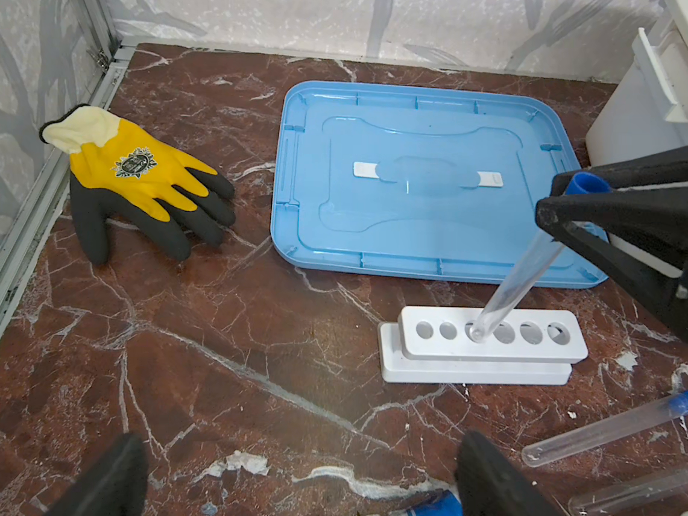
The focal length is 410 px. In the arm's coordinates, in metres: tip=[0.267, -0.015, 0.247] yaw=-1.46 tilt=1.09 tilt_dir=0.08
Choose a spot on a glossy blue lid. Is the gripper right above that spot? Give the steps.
Glossy blue lid: at (390, 200)
Where the gripper would land: (280, 511)
Error right in the picture ≈ 0.112 m
Error up in the picture ≈ 0.256 m
Picture right, in the arm's axes = (cos(yaw), sin(yaw)) = (cos(-1.46), sin(-1.46)) = (0.111, -0.994)
Picture up, in the arm's axes = (-sin(yaw), cos(yaw)) = (0.994, 0.111)
Move = error right × picture right + error up × picture up = 0.112 × (0.111, -0.994) + 0.256 × (0.994, 0.111) = (0.267, -0.083) m
New position = tip + move = (0.267, -0.015) + (0.267, -0.083) = (0.534, -0.098) m
Length of the move = √(0.267² + (-0.083)²) = 0.280 m
Lined up (within 0.02 m)? 0.280 ≥ 0.02, so no
